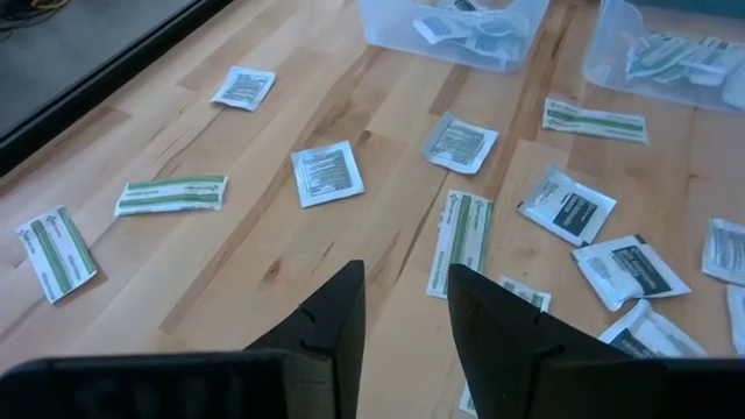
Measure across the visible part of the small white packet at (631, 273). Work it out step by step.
Actual size: about 4.3 cm
Edge pixels: (622, 238), (637, 297)
Size in the image = sqrt((637 - 622)^2 + (297 - 238)^2) = 61 px
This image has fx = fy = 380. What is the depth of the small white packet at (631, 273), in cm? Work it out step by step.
Depth = focal length * actual size / size in the image = 380 * 4.3 / 61 = 26.8 cm
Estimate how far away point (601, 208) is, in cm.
28.4
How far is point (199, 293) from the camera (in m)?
0.261
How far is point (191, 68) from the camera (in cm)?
41.3
